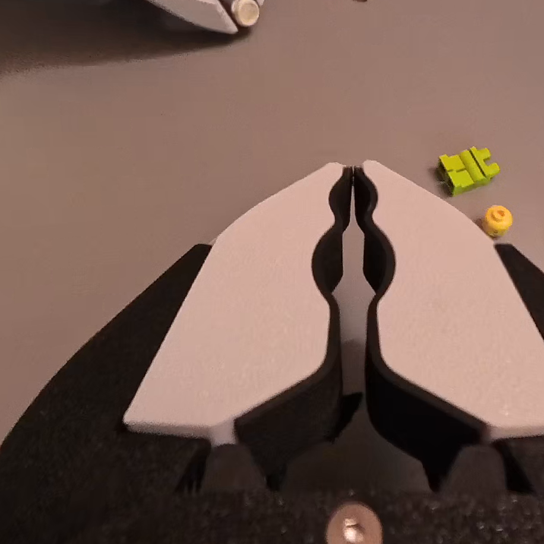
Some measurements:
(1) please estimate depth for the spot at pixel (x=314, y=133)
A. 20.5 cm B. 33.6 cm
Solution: A.
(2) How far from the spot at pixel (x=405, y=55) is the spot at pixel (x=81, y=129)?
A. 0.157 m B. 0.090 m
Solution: A.
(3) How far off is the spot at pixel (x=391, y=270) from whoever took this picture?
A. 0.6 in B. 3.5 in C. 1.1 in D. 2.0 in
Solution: B.
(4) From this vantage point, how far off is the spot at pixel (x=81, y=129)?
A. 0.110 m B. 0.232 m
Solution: B.
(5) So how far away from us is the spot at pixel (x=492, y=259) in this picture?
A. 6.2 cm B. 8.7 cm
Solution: B.
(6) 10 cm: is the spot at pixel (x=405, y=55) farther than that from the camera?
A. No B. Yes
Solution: B.
